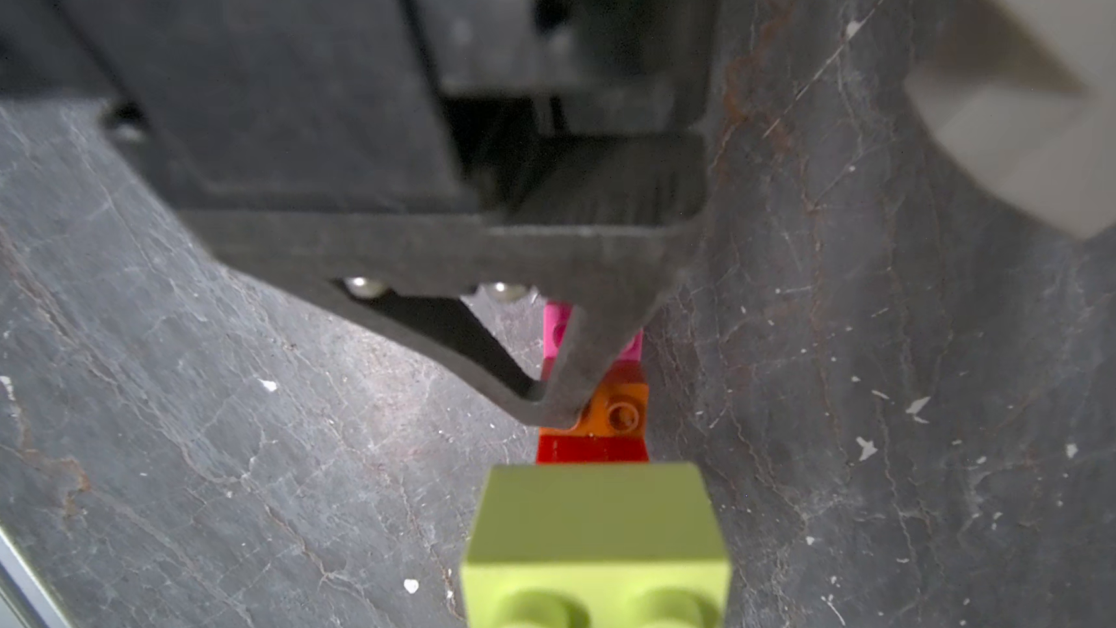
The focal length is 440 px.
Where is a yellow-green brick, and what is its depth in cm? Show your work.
Location: (594, 577)
Endpoints: (467, 614), (724, 610)
Span in the image = √((724 − 467)² + (614 − 610)²) = 257 px
Physical span ≈ 3.6 cm
Depth = focal length × physical span / span in the image = 440 × 3.6 / 257 = 6.2 cm
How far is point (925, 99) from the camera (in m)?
0.06
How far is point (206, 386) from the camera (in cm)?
16.0
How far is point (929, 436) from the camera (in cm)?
17.9
